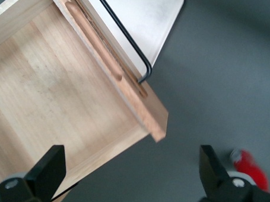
Aiming the tool tip at the red can near column 251, row 166 without moving forward requires 234 millimeters to the right and 189 millimeters down.
